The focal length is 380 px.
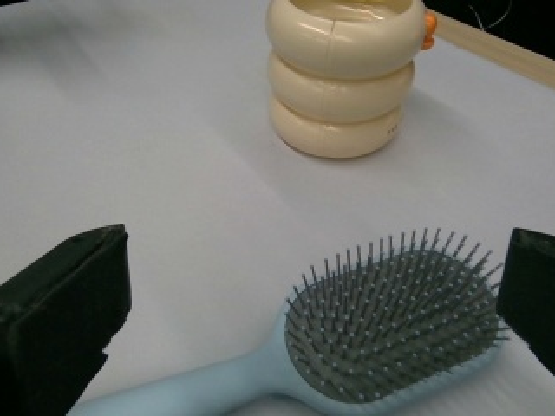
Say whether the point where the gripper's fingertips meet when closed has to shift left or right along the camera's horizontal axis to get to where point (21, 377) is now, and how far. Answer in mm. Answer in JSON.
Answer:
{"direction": "left", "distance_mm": 47}

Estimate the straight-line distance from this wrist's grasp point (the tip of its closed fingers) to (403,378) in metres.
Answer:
0.10

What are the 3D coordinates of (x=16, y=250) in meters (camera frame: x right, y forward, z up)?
(-0.164, 0.233, -0.027)

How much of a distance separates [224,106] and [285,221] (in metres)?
0.14

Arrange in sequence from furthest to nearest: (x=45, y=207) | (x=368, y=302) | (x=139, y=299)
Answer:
(x=45, y=207)
(x=139, y=299)
(x=368, y=302)

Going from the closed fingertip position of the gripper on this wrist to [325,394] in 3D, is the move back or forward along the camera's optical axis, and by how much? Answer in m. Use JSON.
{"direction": "forward", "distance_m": 0.047}

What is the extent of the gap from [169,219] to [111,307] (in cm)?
17.4

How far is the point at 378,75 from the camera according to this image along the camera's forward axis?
0.753ft

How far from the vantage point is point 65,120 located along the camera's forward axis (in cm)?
31.7

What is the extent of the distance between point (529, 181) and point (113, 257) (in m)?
0.28

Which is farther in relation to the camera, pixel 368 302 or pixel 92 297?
pixel 368 302

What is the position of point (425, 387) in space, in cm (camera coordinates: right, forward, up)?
(6.6, 16.8, -8.0)

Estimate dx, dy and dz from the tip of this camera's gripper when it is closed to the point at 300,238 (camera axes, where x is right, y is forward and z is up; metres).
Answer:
(0.006, 0.124, -0.012)

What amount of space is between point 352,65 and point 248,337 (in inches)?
6.41

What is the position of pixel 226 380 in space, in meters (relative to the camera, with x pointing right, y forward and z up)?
(-0.025, 0.180, -0.083)

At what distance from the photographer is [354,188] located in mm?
263

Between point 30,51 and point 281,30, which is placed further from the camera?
point 30,51

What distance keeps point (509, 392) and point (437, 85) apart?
10.22 inches

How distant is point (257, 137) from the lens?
11.74 inches

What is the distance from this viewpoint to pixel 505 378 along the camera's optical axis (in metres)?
0.18

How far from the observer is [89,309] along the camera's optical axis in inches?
2.79

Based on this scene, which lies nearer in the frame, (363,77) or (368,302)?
(368,302)

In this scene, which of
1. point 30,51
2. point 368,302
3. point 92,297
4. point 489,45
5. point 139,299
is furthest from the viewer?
point 489,45

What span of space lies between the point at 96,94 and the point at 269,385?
11.72 inches

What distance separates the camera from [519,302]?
3.19 inches

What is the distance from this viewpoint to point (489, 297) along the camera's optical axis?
0.609 feet

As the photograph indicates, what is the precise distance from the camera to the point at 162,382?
0.596 ft
